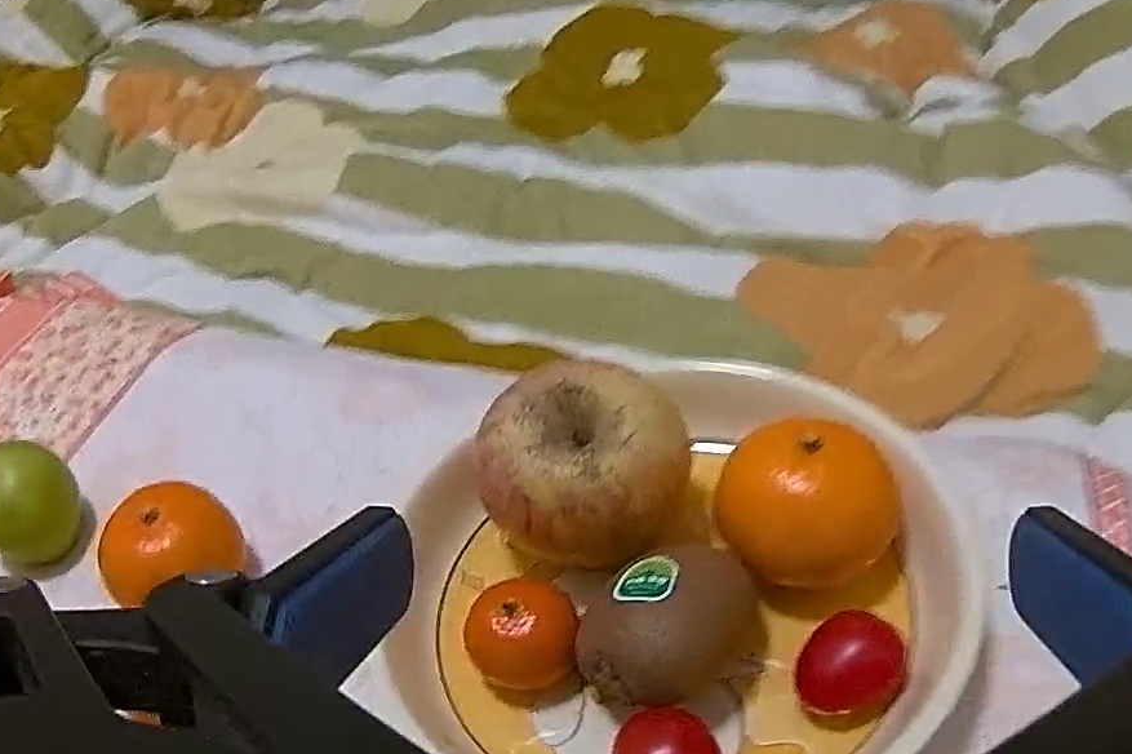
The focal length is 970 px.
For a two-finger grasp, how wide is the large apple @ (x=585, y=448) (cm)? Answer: 7.0 cm
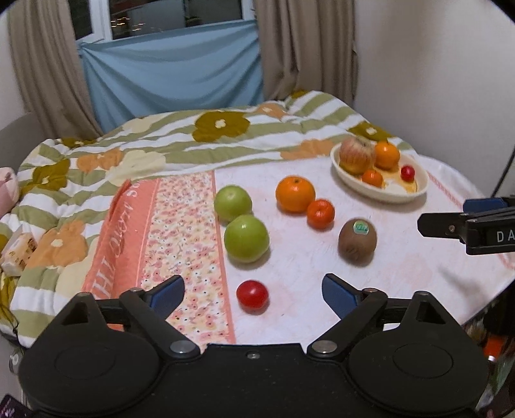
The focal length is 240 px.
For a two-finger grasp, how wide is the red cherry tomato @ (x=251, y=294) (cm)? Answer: 3.3 cm
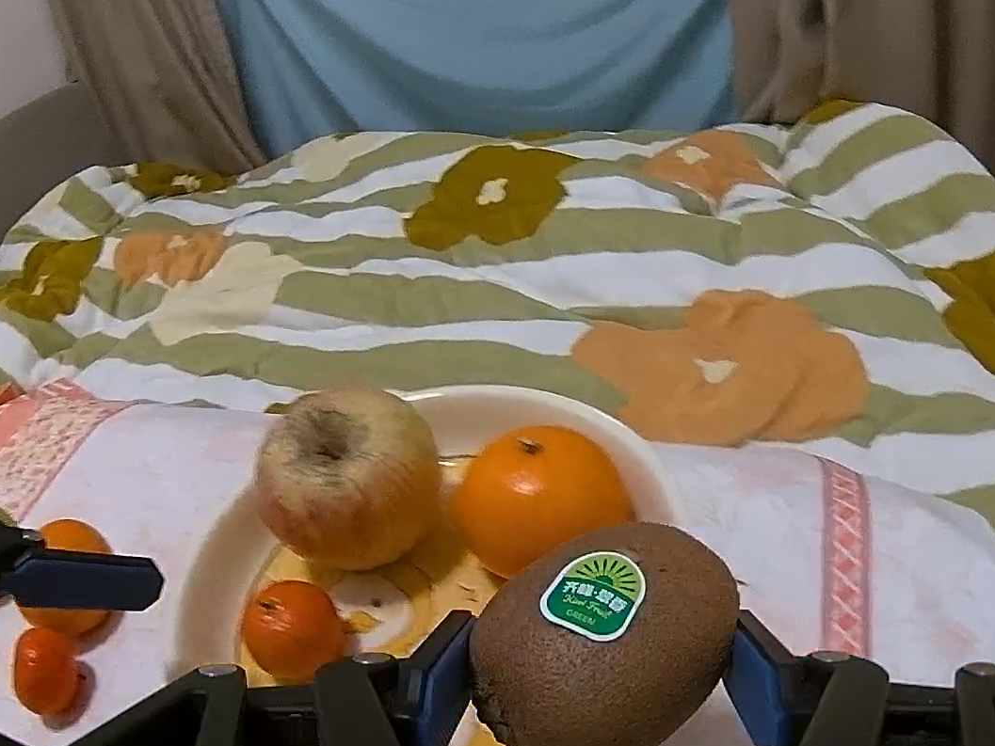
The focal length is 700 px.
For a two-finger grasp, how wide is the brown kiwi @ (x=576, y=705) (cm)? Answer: 5.4 cm
